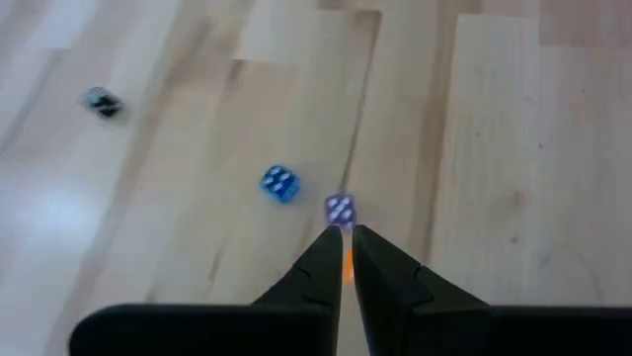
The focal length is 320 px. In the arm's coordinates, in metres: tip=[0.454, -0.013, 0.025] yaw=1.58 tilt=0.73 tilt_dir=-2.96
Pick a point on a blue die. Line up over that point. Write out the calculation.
Blue die: at (279, 181)
Going straight down, the gripper lands at: (355, 254)
Offset right in the picture ≈ -0.034 m
Offset up in the picture ≈ 0.033 m
Picture right, in the arm's axes = (cos(yaw), sin(yaw)) = (cos(1.58), sin(1.58)) = (-0.009, 1.000)
Picture up, in the arm's axes = (-sin(yaw), cos(yaw)) = (-1.000, -0.009)
Move = offset right × picture right + offset up × picture up = -0.034 × (-0.009, 1.000) + 0.033 × (-1.000, -0.009) = (-0.033, -0.034) m
Target = tip + move = (0.454, -0.013) + (-0.033, -0.034) = (0.421, -0.047) m
Distance to move = √((-0.033)² + (-0.034)²) = 0.047 m
Lined up before moving (within 0.02 m)? 0.047 ≥ 0.02, so no
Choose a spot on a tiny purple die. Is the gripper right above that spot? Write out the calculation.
Tiny purple die: at (339, 203)
Going straight down, the gripper lands at: (355, 254)
Offset right in the picture ≈ -0.006 m
Offset up in the picture ≈ 0.021 m
Picture right, in the arm's axes = (cos(yaw), sin(yaw)) = (cos(1.58), sin(1.58)) = (-0.009, 1.000)
Picture up, in the arm's axes = (-sin(yaw), cos(yaw)) = (-1.000, -0.009)
Move = offset right × picture right + offset up × picture up = -0.006 × (-0.009, 1.000) + 0.021 × (-1.000, -0.009) = (-0.021, -0.006) m
Target = tip + move = (0.454, -0.013) + (-0.021, -0.006) = (0.433, -0.019) m
Distance to move = √((-0.021)² + (-0.006)²) = 0.022 m
Lined up (within 0.02 m)? 0.022 ≥ 0.02, so no
